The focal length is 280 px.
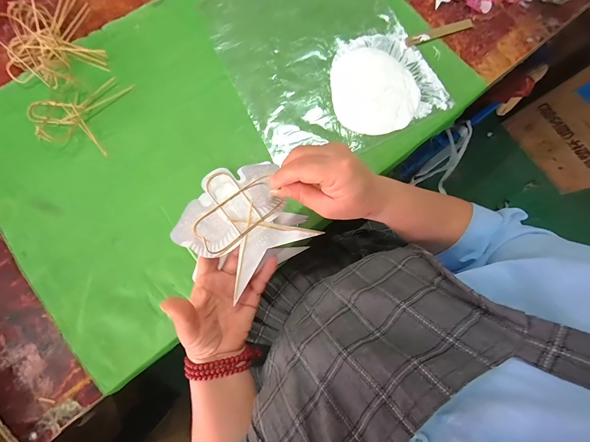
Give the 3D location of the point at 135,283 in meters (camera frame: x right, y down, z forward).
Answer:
(-0.211, 0.083, 0.369)

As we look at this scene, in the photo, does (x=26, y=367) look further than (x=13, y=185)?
No

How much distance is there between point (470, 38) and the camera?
45.6 centimetres

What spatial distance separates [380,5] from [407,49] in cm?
9.0

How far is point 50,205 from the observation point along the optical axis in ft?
1.251

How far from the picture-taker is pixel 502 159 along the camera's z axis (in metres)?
1.223

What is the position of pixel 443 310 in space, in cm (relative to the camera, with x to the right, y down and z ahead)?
(11.9, 7.2, 22.3)

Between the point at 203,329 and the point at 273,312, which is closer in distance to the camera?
the point at 203,329

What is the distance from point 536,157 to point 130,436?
66.95 inches

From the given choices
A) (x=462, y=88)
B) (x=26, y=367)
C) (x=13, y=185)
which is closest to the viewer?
(x=26, y=367)

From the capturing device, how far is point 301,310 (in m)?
0.324

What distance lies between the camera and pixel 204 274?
303 millimetres

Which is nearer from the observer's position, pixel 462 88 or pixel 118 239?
pixel 118 239

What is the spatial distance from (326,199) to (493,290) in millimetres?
159

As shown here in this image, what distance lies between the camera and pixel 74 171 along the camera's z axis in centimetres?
38.8

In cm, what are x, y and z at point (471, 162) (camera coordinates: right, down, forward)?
(79.8, -26.3, 125.5)

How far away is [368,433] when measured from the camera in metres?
0.195

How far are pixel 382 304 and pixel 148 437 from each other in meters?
0.782

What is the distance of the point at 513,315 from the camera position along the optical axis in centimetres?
19.1

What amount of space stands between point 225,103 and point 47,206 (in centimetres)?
28.5

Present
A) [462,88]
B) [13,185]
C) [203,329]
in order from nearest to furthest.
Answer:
[203,329] → [13,185] → [462,88]

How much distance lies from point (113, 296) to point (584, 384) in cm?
45.0

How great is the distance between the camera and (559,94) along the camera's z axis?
981 millimetres
